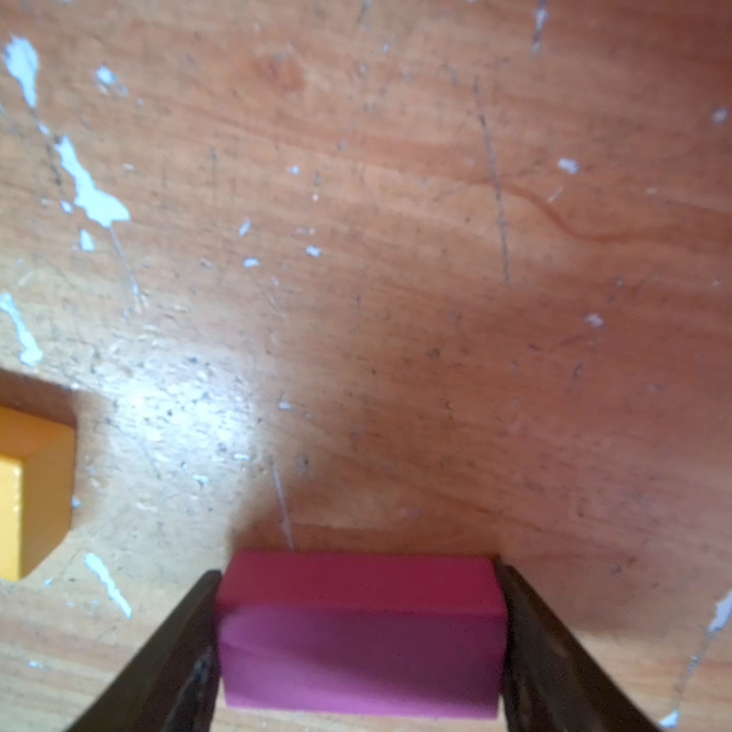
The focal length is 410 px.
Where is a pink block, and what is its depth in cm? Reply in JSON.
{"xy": [349, 634], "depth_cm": 8.4}
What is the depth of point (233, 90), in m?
0.072
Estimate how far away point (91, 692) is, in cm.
11.4
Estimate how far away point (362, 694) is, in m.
0.087
